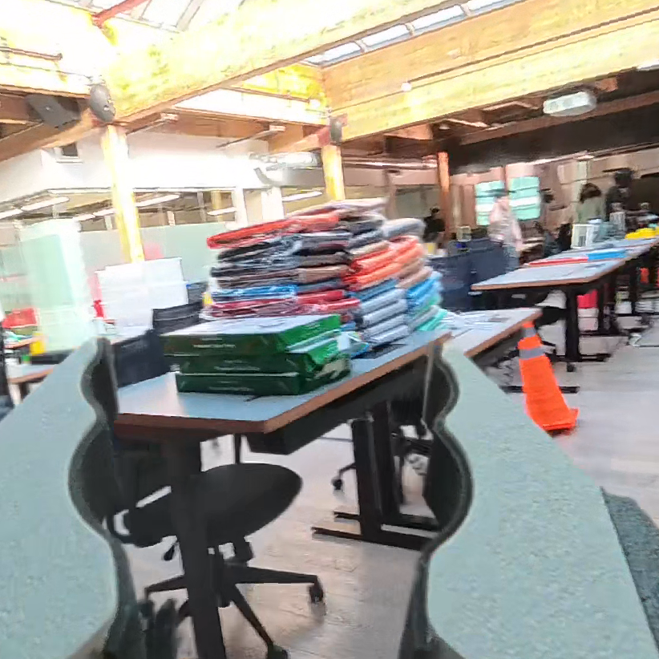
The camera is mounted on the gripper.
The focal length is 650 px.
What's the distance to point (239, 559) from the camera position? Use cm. About 208.9cm
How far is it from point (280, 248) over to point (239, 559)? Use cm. About 103.9cm
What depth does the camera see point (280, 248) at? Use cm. About 199.2cm
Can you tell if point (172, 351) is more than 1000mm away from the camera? Yes
